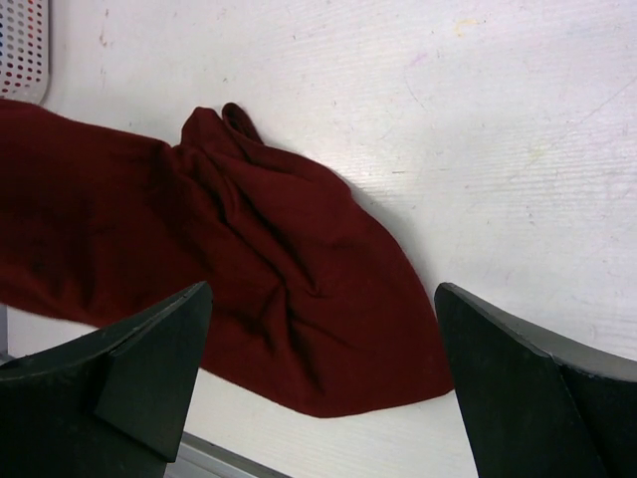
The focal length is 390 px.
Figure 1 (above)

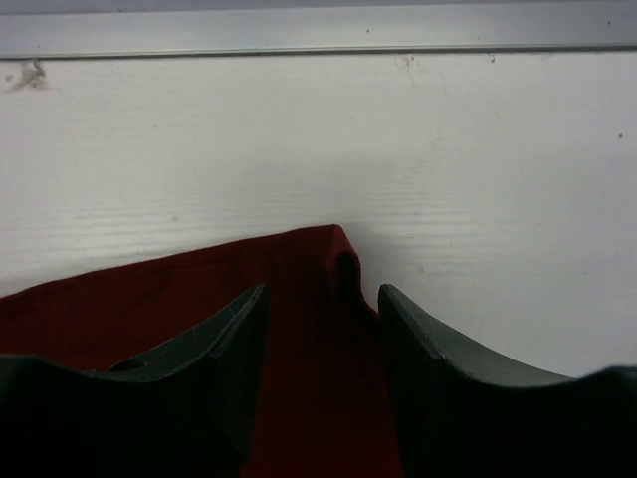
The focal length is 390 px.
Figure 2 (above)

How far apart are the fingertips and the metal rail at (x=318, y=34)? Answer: Roughly 4.6 inches
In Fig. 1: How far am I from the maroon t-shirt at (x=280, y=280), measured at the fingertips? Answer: Roughly 7.6 inches
